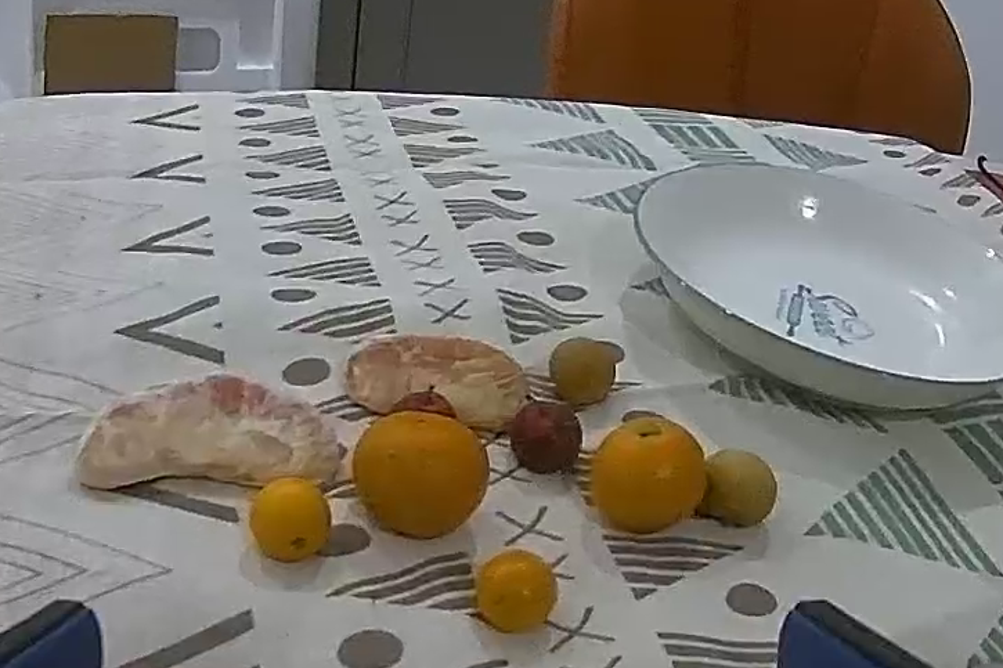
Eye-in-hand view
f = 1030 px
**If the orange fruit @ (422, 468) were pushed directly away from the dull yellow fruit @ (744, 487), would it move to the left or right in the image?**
left

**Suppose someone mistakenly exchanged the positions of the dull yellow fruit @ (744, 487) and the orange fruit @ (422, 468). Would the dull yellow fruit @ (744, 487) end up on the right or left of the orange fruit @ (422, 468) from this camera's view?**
left

